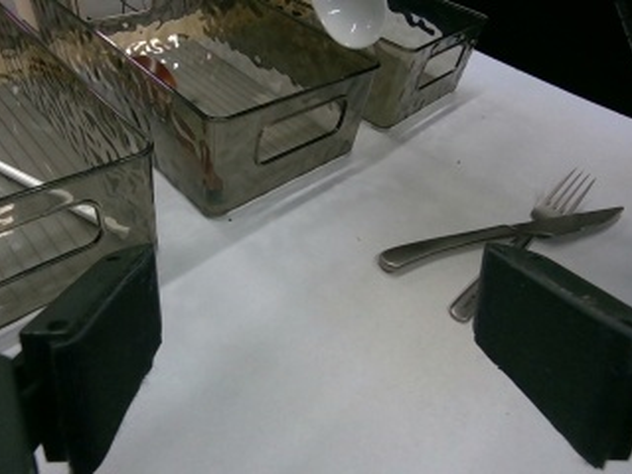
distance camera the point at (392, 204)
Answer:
328 millimetres
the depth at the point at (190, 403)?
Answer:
197 millimetres
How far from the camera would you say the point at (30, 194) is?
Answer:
167 millimetres
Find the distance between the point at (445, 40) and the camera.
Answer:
380 millimetres
